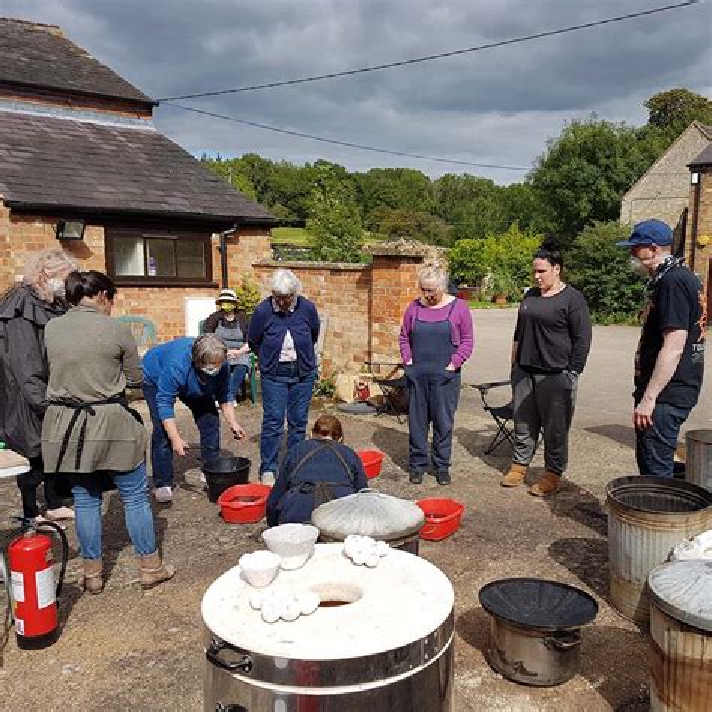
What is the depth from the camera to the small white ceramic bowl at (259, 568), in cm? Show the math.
Edge pixels: (237, 565), (279, 565)
True size parallel to the image plane ≈ 14.0 cm
Size in pixels = 279 - 237 = 42 px
Focal length ≈ 650 px
Distance = focal length · true size / size in pixels = 650 · 14.0 / 42 = 216.7 cm
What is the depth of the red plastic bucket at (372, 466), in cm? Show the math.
Edge pixels: (370, 448), (370, 480)
True size parallel to the image plane ≈ 27.7 cm
Size in pixels = 480 - 448 = 32 px
Distance = focal length · true size / size in pixels = 650 · 27.7 / 32 = 562.7 cm
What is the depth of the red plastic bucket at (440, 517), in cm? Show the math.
Edge pixels: (417, 504), (463, 504)
True size parallel to the image plane ≈ 32.5 cm
Size in pixels = 463 - 417 = 46 px
Distance = focal length · true size / size in pixels = 650 · 32.5 / 46 = 459.2 cm
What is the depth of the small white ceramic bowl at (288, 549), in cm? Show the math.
Edge pixels: (261, 535), (319, 535)
True size parallel to the image plane ≈ 20.6 cm
Size in pixels = 319 - 261 = 58 px
Distance = focal length · true size / size in pixels = 650 · 20.6 / 58 = 230.9 cm
